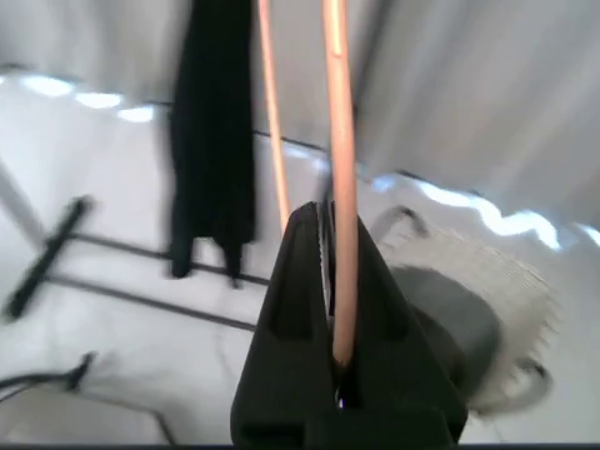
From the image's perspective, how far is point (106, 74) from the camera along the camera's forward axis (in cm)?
137.1

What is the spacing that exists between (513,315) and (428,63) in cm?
65.9

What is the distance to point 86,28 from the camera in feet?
4.114

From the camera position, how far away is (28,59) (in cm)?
147.6

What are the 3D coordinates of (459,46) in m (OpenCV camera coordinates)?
(0.396, -0.445, 1.016)

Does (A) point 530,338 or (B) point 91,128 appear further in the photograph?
(B) point 91,128

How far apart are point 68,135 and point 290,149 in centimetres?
78.3

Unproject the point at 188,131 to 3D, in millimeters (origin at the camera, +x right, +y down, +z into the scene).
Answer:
(-157, -130, 560)

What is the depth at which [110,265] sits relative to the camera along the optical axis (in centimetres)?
115.2

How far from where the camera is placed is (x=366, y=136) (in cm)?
134.6

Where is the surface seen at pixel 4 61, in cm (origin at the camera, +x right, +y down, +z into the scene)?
(-113.3, -62.5, 149.6)

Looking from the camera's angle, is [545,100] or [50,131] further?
[50,131]

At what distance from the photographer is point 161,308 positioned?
110.8 cm

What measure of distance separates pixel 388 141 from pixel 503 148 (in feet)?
1.134

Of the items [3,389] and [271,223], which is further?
[271,223]

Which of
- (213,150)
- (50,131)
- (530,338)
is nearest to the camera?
(213,150)

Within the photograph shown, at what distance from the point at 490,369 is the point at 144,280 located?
0.902m

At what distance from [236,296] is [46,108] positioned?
1.008m

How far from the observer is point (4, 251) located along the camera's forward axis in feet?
3.672

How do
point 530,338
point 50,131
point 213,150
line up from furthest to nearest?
point 50,131
point 530,338
point 213,150

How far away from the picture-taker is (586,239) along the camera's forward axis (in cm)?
143.9

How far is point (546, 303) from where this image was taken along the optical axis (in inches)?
31.16

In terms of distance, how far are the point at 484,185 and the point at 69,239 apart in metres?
1.350
